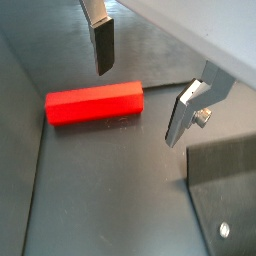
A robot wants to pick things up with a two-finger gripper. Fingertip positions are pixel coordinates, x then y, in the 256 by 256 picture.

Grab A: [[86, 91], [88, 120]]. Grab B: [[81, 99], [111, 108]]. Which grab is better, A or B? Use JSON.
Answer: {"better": "A", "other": "too_narrow"}

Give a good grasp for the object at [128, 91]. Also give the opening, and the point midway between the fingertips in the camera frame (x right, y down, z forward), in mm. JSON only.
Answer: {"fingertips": [[94, 84], [96, 127]], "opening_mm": 71, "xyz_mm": [-48, -30, 254]}

